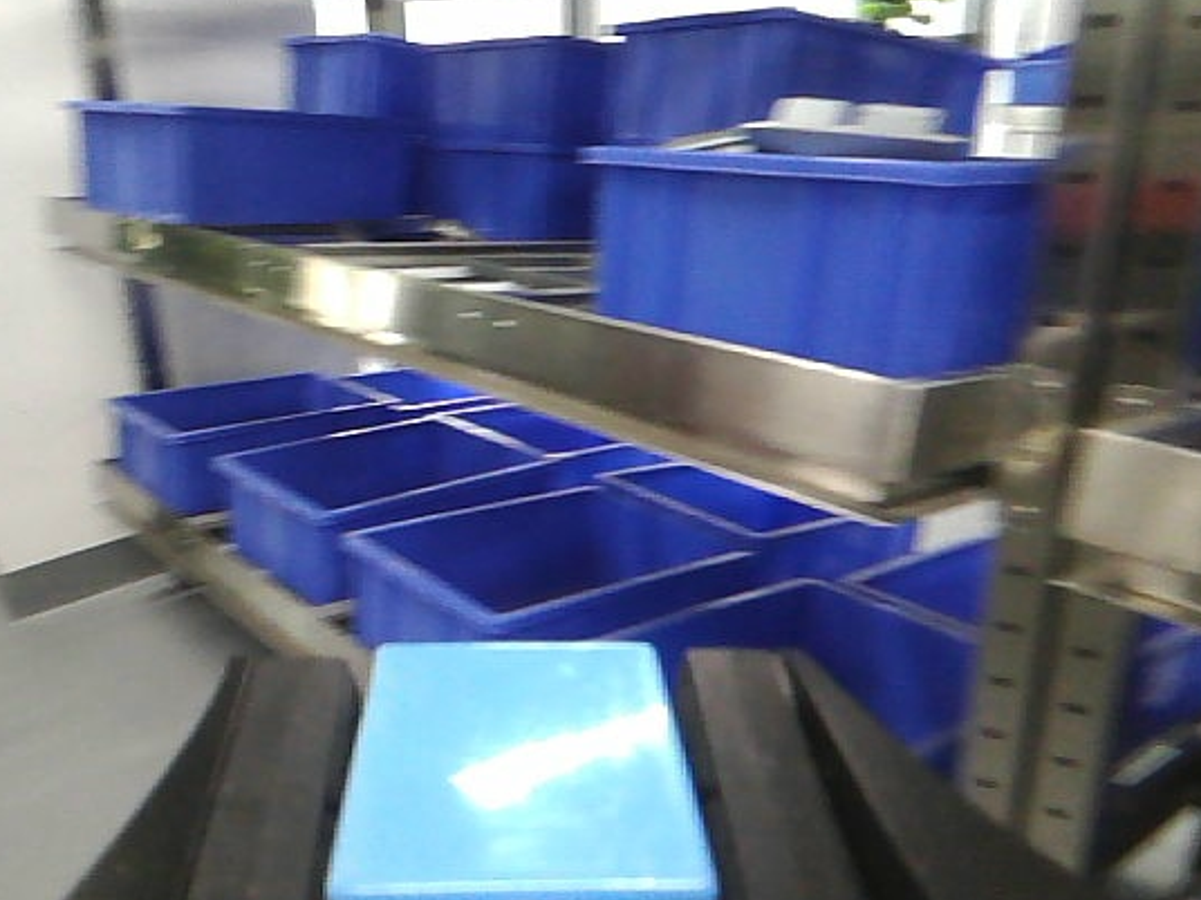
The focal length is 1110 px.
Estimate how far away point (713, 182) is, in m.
0.930
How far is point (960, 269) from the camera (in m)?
0.769
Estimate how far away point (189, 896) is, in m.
0.080
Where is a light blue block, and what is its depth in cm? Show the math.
Position in the image: (525, 820)
Opposite edges: (339, 825), (704, 825)
Size in the image = 704 - 339 = 365 px
Physical size ≈ 3.0 cm
Distance from the camera = focal length * physical size / size in the image = 1110 * 3.0 / 365 = 9.1 cm
